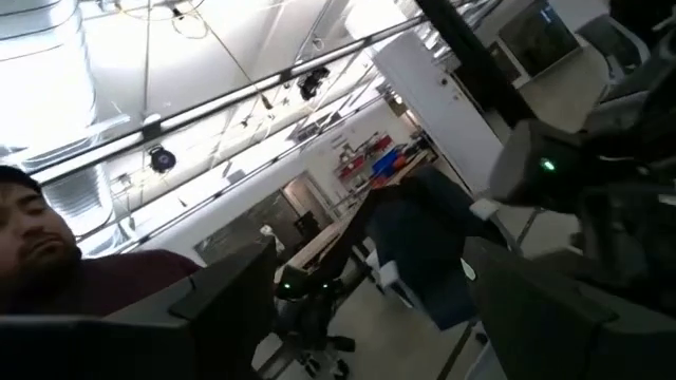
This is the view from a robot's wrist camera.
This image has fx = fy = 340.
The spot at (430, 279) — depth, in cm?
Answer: ~187.1 centimeters
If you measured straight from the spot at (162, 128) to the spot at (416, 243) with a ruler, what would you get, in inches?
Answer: ~68.6 inches
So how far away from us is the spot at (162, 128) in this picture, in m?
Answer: ~2.202 meters
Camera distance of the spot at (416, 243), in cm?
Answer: ~188.2 centimeters
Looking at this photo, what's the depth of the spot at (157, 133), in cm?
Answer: ~220.0 centimeters
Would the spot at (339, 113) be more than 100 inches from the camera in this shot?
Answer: Yes
